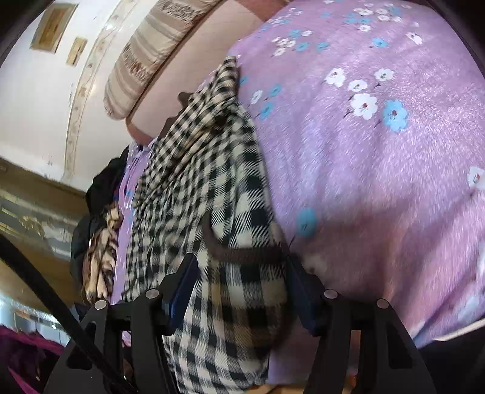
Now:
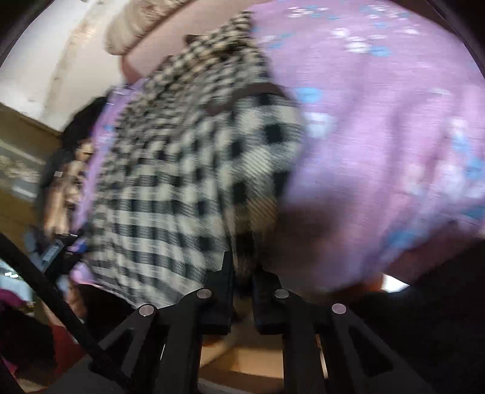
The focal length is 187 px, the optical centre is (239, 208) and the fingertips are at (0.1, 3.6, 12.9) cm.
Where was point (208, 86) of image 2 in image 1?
[206, 185]
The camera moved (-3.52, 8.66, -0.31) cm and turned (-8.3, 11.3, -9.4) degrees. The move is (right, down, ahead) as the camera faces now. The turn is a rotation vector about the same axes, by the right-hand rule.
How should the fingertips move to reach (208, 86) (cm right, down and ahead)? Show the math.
Match in image 1: (206, 185)
Lens distortion: too large to triangulate
Depth: about 19.7 cm
Right of the camera: about -3.9 cm
Down from the camera: about -15.3 cm
From the fingertips = (right, down, depth) - fingertips = (-3.9, -15.3, 19.7) - (0.1, 3.6, 12.9) = (-4.0, -18.9, 6.8) cm
Between the fingers? no
